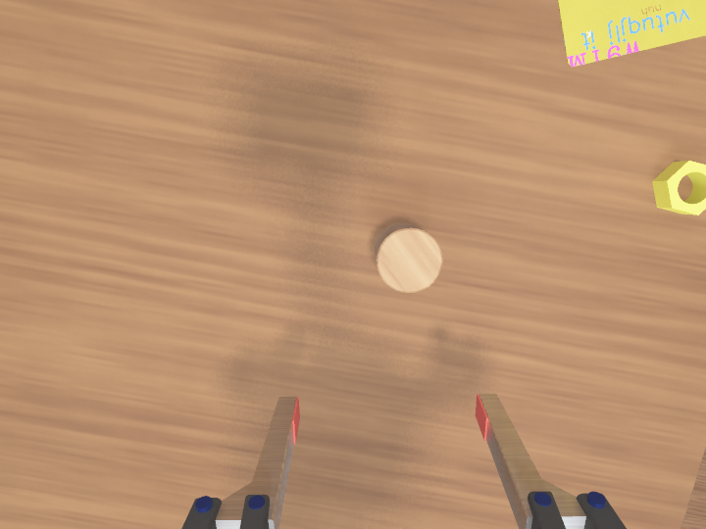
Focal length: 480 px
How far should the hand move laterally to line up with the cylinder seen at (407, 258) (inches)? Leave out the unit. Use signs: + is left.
-0.5
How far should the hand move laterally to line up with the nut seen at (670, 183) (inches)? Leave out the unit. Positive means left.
-6.0
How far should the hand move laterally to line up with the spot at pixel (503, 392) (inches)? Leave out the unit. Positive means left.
-3.0
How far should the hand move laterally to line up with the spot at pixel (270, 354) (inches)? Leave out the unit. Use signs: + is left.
2.5
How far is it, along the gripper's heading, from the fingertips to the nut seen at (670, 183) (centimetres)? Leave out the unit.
9.7
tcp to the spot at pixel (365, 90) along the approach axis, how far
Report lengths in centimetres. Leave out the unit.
12.3
